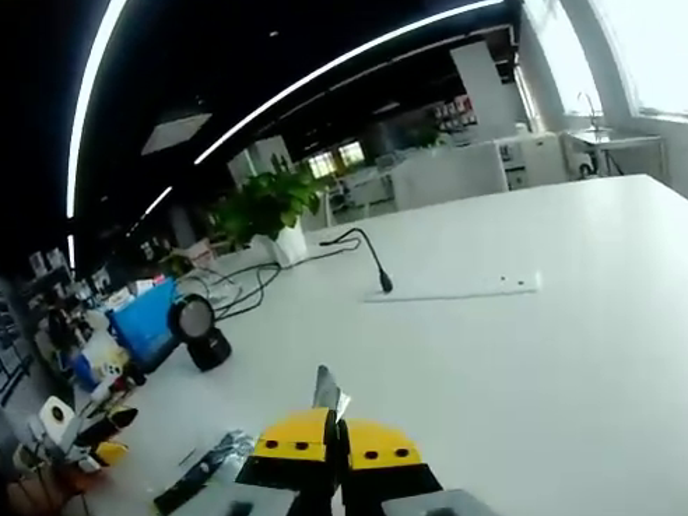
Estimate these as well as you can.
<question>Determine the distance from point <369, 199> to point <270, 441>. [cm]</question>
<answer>439.9 cm</answer>
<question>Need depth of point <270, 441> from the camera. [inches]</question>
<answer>3.1 in</answer>
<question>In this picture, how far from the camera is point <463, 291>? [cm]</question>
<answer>42.2 cm</answer>
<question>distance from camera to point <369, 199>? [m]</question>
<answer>4.358 m</answer>
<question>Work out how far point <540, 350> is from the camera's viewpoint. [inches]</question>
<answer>9.9 in</answer>
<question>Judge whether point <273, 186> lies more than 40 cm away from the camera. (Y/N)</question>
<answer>Y</answer>
